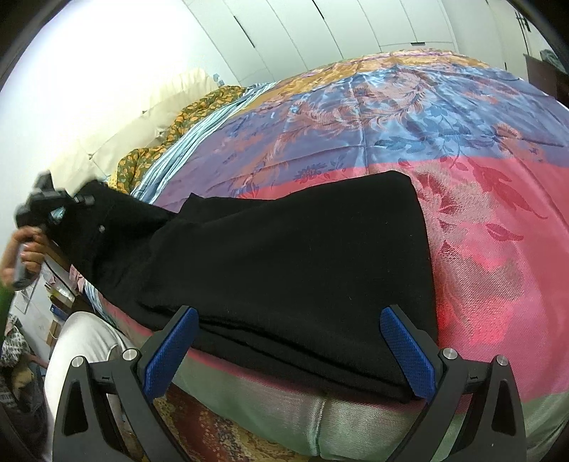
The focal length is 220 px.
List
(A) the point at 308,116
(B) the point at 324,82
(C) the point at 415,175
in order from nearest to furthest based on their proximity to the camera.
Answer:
1. (C) the point at 415,175
2. (A) the point at 308,116
3. (B) the point at 324,82

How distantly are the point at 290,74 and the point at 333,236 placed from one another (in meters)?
2.508

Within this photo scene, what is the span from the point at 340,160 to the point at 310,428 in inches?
12.51

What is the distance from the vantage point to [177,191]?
1.761 feet

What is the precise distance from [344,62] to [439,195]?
1343 mm

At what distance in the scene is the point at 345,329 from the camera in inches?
4.64

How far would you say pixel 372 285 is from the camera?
5.27 inches

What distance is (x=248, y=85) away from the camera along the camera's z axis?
2085mm

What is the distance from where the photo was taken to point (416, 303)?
11.2cm

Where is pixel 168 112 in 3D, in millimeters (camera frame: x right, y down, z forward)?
(-791, -846, 1093)

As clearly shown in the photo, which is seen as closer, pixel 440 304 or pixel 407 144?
pixel 440 304

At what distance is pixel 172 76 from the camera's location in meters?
1.122

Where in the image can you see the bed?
(498, 231)

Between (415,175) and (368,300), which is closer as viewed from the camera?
(368,300)

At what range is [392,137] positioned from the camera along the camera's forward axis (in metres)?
0.284

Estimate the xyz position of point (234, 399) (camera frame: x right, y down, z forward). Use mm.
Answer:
(-39, 116, 126)

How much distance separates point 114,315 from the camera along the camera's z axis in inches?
10.96

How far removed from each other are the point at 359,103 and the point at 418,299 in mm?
470
